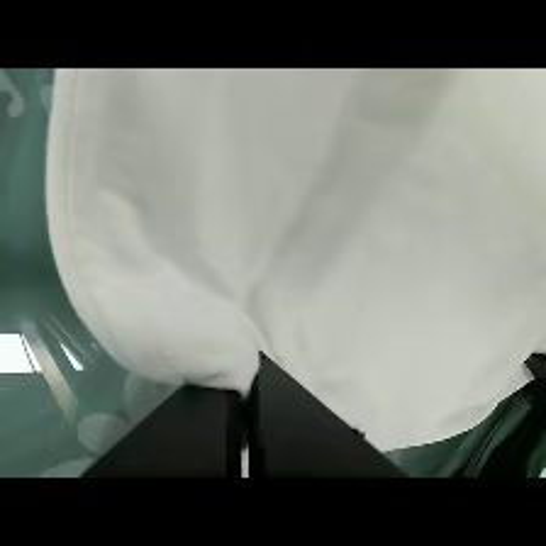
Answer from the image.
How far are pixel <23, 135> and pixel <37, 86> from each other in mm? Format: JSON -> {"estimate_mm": 11}
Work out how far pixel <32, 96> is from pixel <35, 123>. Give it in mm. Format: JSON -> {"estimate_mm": 6}
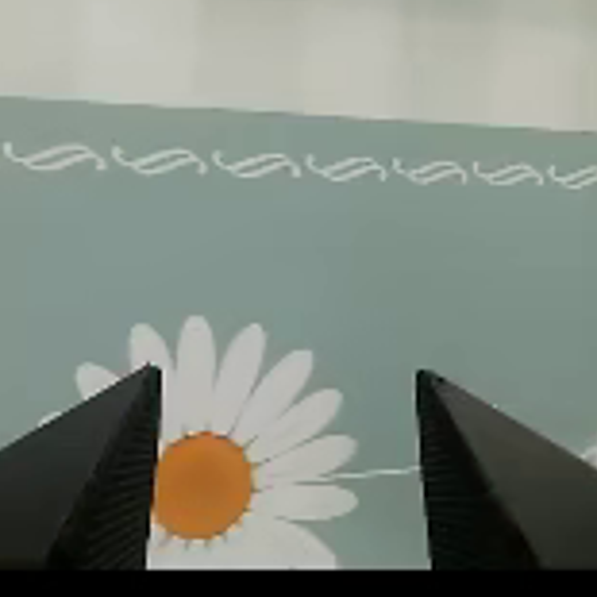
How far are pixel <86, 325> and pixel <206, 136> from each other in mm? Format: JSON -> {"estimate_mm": 76}
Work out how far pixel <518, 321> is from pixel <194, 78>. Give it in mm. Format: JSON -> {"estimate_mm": 159}
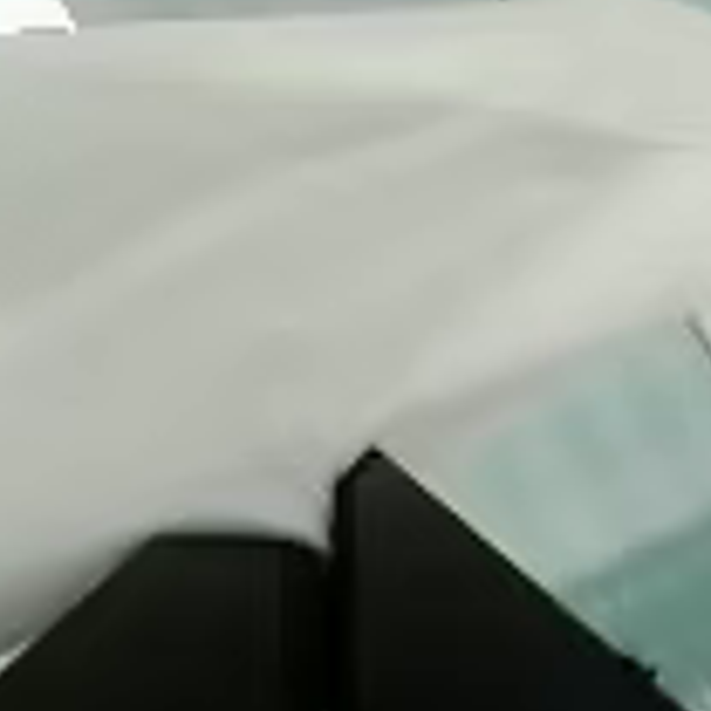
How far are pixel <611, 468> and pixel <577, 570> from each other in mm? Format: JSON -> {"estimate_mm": 84}
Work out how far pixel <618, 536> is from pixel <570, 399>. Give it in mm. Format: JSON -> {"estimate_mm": 86}
